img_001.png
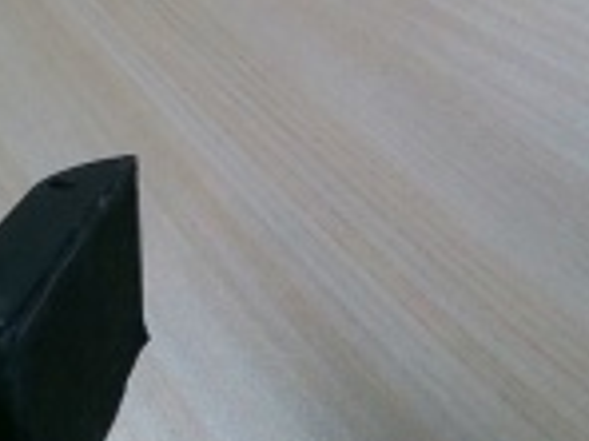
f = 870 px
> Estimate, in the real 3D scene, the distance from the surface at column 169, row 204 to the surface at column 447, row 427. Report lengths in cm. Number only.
7.5
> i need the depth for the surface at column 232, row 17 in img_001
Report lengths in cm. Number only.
20.5
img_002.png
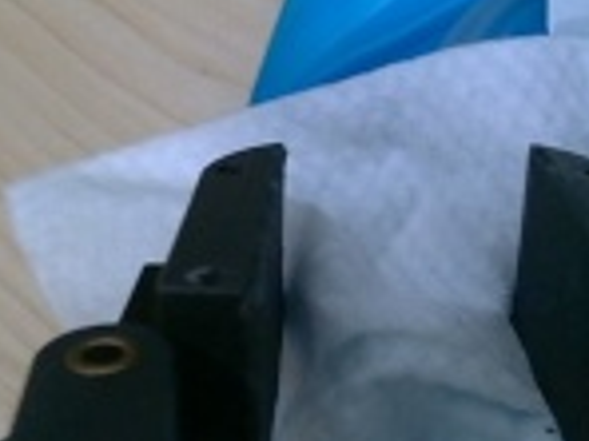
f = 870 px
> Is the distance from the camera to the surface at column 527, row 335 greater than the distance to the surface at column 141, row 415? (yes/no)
Yes.
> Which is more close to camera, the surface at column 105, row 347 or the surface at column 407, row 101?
surface at column 105, row 347
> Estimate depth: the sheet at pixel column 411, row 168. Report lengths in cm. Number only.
10.2
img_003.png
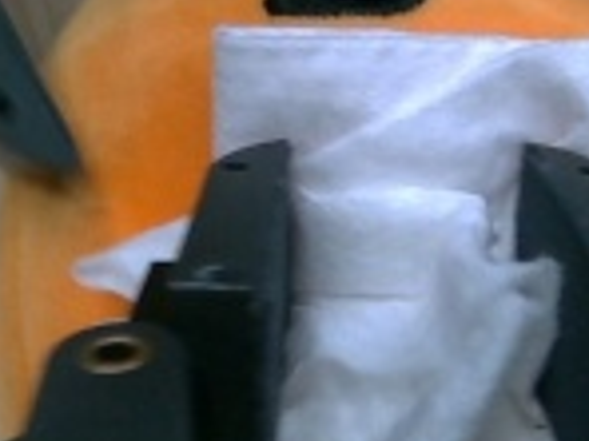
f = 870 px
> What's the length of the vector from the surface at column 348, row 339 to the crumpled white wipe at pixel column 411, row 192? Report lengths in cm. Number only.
1.7
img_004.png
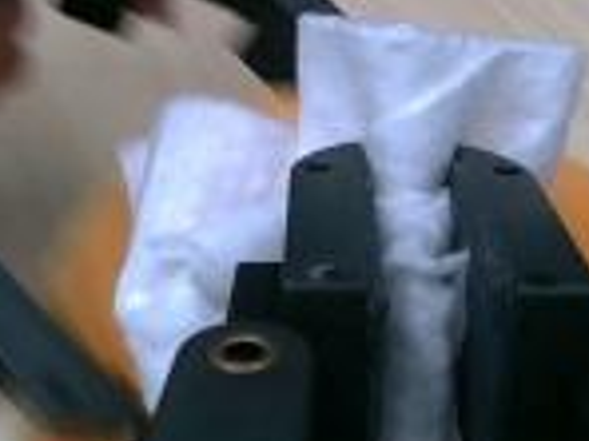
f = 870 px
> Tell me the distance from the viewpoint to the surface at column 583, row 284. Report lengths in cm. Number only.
7.2
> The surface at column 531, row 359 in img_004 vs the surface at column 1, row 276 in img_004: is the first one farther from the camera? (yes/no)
No.
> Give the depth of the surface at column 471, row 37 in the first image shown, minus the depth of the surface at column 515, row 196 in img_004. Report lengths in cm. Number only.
9.0
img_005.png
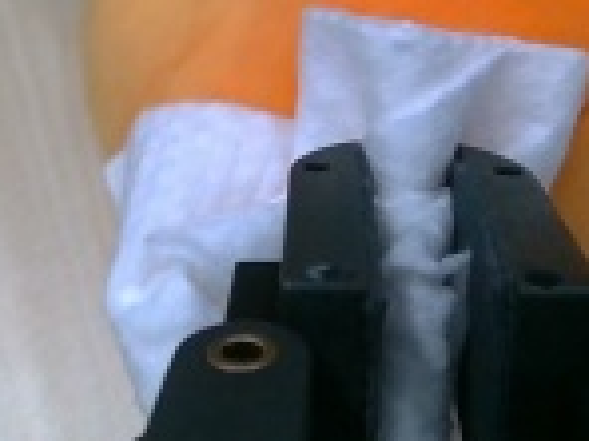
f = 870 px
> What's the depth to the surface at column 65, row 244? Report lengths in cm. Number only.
19.7
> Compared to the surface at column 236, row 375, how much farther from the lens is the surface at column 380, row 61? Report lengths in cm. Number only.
3.2
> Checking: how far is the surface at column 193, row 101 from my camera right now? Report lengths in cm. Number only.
11.3
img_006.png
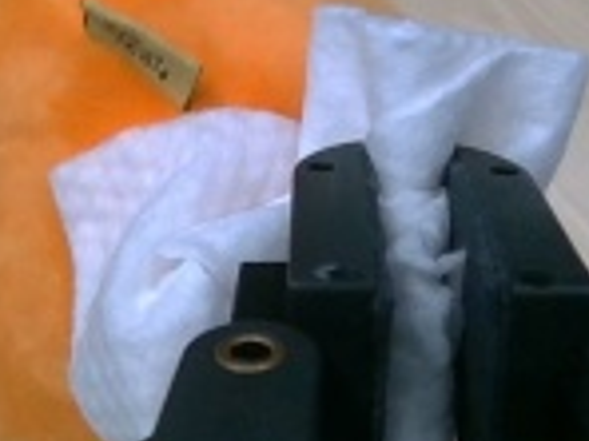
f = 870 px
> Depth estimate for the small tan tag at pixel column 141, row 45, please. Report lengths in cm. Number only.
11.1
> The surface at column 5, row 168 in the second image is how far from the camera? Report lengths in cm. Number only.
19.8
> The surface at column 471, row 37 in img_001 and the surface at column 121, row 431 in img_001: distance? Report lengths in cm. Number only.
10.4
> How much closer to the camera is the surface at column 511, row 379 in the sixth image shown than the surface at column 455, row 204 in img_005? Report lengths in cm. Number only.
2.1
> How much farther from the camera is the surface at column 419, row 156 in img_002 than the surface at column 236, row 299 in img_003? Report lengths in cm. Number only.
3.4
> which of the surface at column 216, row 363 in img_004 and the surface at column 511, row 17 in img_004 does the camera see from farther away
surface at column 511, row 17 in img_004
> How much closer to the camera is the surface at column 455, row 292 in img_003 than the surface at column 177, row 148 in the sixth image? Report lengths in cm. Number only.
2.1
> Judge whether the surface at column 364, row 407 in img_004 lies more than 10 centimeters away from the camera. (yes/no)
No.
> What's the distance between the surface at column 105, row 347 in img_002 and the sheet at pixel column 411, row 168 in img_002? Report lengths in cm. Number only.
4.6
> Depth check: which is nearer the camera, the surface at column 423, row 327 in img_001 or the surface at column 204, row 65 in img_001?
surface at column 423, row 327 in img_001
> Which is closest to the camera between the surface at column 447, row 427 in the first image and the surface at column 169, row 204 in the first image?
surface at column 447, row 427 in the first image
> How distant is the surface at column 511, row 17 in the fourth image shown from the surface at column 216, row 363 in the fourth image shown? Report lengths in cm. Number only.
26.9
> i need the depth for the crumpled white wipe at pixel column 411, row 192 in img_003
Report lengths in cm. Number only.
9.3
